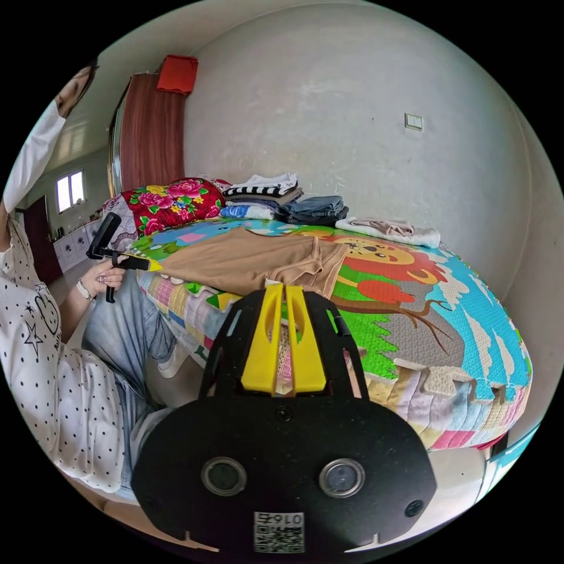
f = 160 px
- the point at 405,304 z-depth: 28.3 cm.
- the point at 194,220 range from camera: 119.6 cm.
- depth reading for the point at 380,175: 97.1 cm.
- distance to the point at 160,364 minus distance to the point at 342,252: 31.1 cm.
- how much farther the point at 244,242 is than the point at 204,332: 23.0 cm.
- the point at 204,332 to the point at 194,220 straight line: 121.8 cm.
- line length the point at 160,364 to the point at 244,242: 97.3 cm.
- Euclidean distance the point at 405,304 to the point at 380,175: 123.7 cm.
